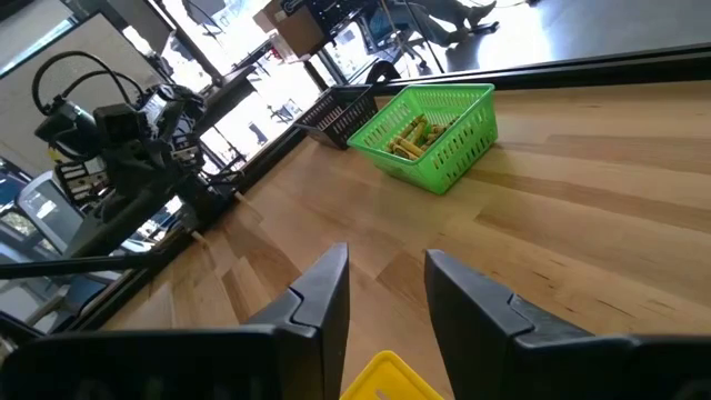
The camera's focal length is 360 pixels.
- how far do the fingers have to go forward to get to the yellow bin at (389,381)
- 4.4 cm
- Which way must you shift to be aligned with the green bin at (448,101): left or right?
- right
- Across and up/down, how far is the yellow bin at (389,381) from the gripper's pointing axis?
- right 0.3 cm, down 9.6 cm
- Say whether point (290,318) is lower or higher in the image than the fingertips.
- lower
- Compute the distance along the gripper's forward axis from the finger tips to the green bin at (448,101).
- 32.3 cm
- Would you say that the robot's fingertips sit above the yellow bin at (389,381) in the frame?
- yes
